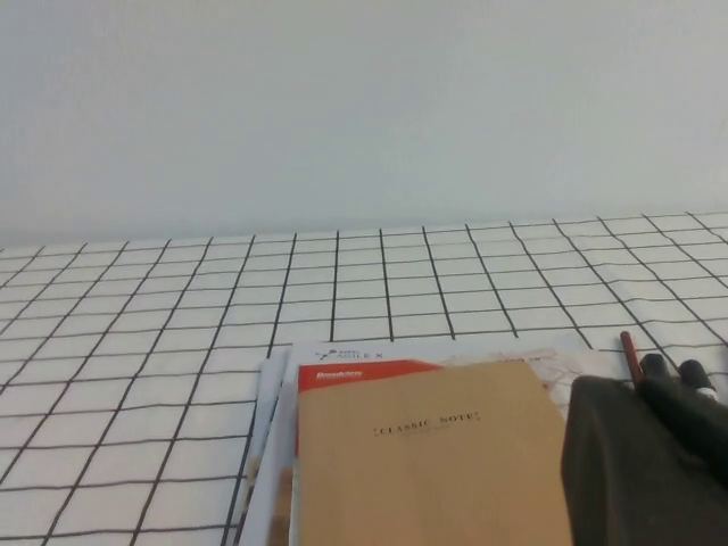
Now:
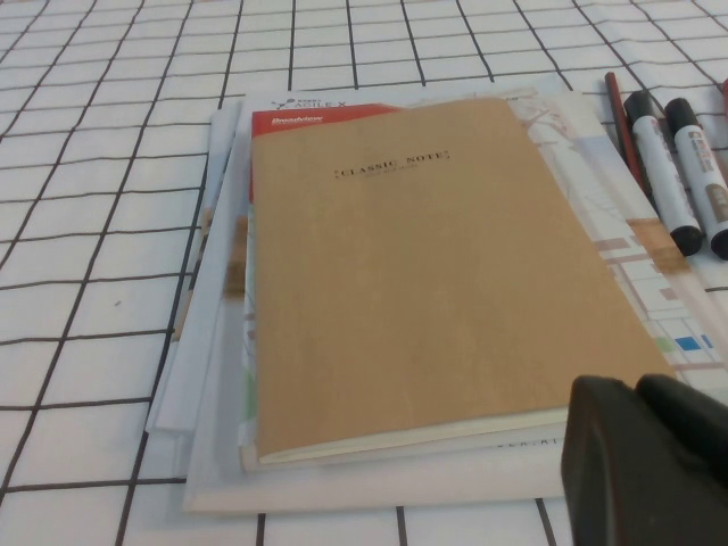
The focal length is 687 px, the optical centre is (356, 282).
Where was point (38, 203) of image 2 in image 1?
[98, 448]
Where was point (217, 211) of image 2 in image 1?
[263, 461]
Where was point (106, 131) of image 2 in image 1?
[165, 377]
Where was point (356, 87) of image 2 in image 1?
[392, 338]
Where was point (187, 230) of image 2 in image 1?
[233, 479]
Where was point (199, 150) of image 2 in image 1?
[248, 397]
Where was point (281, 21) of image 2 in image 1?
[325, 274]
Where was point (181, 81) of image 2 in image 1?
[235, 330]
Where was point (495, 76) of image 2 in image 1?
[518, 331]
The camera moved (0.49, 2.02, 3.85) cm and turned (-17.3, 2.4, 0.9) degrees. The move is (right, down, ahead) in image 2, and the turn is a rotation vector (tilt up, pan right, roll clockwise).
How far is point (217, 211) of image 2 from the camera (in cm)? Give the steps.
In image 1: (263, 461)
Lens distortion: small
Corrected for the turn = (263, 461) rotated by (17.3, -2.4, -0.9) degrees = (238, 252)
Parallax in y = 252 - 211 = 41 px
Pixels from centre = 252 - 282 = -30 px
Depth = (focal length * move down - pixels from centre * move ahead) / parallax = (687 * 2.02 - (-30) * 3.85) / 41 = (1387.74 - (-115.5)) / 41 = 1503.24 / 41 = 36.7 cm
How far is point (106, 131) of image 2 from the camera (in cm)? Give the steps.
In image 1: (165, 377)
Lens distortion: small
Corrected for the turn = (165, 377) rotated by (17.3, -2.4, -0.9) degrees = (133, 171)
Parallax in y = 171 - 131 = 40 px
Pixels from centre = 171 - 282 = -111 px
Depth = (focal length * move down - pixels from centre * move ahead) / parallax = (687 * 2.02 - (-111) * 3.85) / 40 = (1387.74 - (-427.35)) / 40 = 1815.09 / 40 = 45.4 cm
